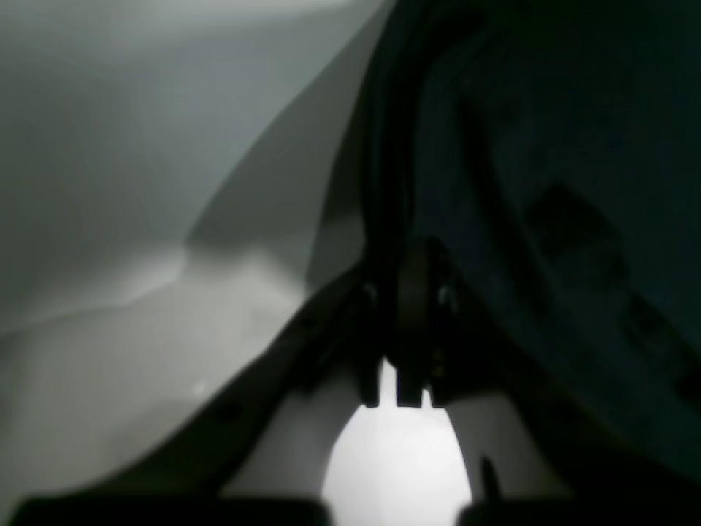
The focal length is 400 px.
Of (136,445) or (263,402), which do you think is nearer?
(263,402)

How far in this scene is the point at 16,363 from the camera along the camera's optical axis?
0.12m

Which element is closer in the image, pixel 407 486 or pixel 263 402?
pixel 263 402

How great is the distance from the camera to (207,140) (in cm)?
12.9

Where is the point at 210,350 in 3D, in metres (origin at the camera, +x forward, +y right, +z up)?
(0.133, -0.044, -0.028)

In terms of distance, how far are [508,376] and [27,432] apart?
131 millimetres

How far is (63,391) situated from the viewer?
0.400ft

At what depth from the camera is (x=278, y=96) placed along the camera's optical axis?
0.440 feet

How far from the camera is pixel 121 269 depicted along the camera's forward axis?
0.12 m

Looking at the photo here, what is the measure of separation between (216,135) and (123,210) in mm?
35

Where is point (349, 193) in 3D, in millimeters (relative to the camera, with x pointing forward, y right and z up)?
(147, 0, 26)

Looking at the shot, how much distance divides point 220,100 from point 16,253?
69 millimetres

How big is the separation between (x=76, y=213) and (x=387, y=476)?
0.14 metres

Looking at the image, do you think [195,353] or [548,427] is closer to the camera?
[548,427]

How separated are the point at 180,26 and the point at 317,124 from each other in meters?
0.05

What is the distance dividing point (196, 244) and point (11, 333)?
2.03 inches

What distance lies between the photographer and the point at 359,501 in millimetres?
152

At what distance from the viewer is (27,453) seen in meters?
0.12

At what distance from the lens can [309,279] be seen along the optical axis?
143 millimetres

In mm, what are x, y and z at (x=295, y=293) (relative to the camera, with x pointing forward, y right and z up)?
(142, -19, -11)

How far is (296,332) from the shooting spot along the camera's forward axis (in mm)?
81
